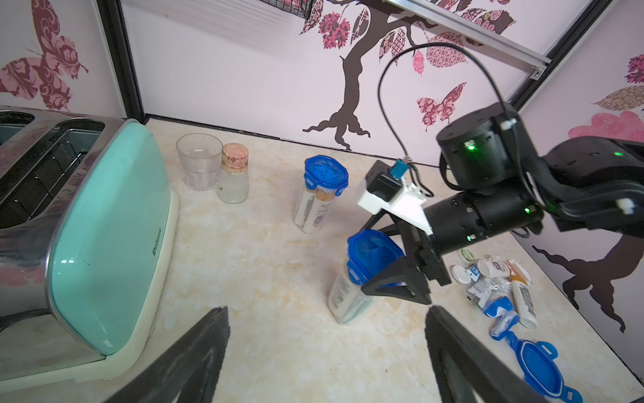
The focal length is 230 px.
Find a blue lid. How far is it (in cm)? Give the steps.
Location: (325, 172)
Opposite edges: (305, 169), (347, 179)
Size in pixels = √((347 - 305)² + (179 - 169)²) = 43 px
Actual size ≈ 8.3 cm
Depth = focal length × actual size / size in pixels = 230 × 8.3 / 43 = 44.4 cm
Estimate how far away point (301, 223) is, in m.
0.486
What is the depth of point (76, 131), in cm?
26.4
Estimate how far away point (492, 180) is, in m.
0.224
